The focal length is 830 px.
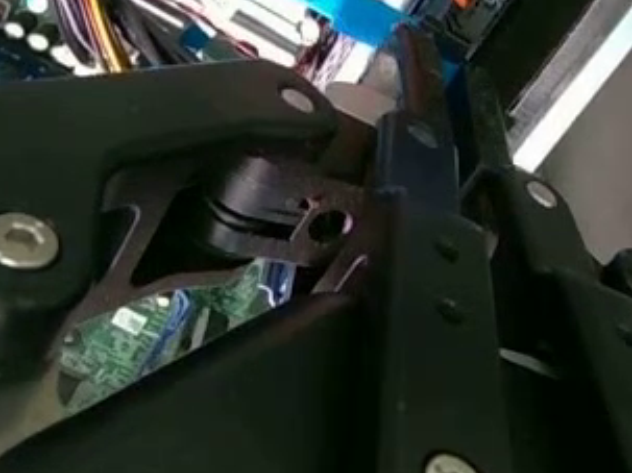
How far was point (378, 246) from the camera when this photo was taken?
96 mm

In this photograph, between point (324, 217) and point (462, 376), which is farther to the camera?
point (324, 217)

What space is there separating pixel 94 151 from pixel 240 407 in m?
0.031

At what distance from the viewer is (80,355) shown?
39.0 centimetres

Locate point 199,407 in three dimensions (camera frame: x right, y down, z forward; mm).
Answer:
(-10, 15, 75)

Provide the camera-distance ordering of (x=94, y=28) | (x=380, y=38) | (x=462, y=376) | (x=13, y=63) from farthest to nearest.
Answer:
(x=13, y=63)
(x=94, y=28)
(x=380, y=38)
(x=462, y=376)

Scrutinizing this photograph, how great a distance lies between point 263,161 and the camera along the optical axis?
0.350 feet

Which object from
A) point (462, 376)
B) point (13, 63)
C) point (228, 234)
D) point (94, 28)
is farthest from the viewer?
point (13, 63)

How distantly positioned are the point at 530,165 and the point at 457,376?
0.310 ft

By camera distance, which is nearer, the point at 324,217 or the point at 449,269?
the point at 449,269

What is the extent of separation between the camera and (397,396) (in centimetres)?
7.4

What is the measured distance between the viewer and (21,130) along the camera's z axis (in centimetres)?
8.6

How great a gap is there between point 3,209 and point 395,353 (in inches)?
1.50

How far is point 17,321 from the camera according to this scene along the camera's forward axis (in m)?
0.071

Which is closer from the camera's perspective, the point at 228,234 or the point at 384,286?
the point at 384,286

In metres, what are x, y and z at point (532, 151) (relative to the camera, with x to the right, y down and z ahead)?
(0.043, -0.017, 0.162)

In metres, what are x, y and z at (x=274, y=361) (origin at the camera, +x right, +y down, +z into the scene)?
(-0.004, 0.012, 0.082)

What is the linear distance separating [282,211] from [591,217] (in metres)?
0.172

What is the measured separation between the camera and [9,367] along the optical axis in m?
0.075

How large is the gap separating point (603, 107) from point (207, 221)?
0.211m

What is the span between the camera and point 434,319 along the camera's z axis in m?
0.084

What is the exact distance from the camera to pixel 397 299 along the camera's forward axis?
8.5 cm

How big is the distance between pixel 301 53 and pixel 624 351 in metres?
0.170
